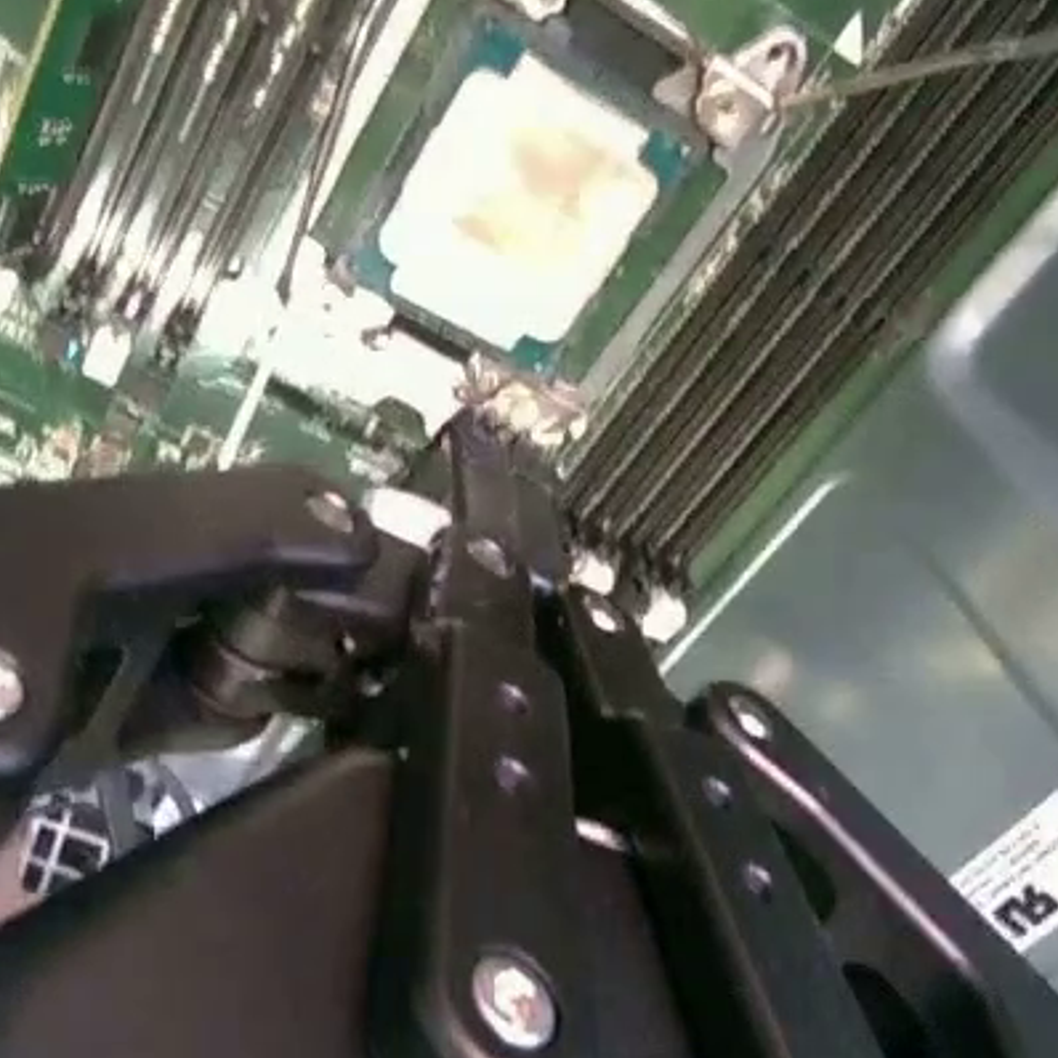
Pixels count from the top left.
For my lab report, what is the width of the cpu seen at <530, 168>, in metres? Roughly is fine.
~0.04 metres
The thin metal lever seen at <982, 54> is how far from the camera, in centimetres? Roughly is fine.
~19 centimetres
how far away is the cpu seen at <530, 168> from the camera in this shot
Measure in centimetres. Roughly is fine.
~20 centimetres
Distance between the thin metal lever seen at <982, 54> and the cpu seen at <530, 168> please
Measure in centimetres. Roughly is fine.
~8 centimetres
